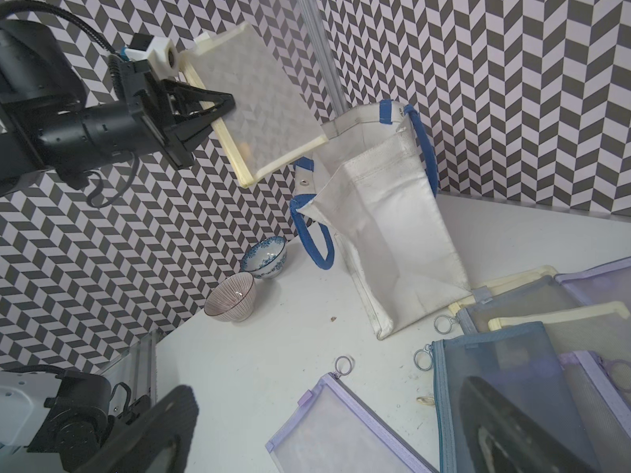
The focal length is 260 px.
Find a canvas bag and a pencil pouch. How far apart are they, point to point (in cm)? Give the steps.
Canvas bag: at (384, 226), depth ≈ 32.5 cm
Pencil pouch: at (260, 94), depth ≈ 32.4 cm
Gap in the image plane ≈ 21.3 cm
Depth gap = 32.5 - 32.4 = 0.1 cm
Straight-line distance = √(gap in the image plane² + depth gap²) = √(21.3² + 0.1²) = 21.3 cm
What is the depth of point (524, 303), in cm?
31.9
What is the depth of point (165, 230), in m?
0.602
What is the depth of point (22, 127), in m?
0.265
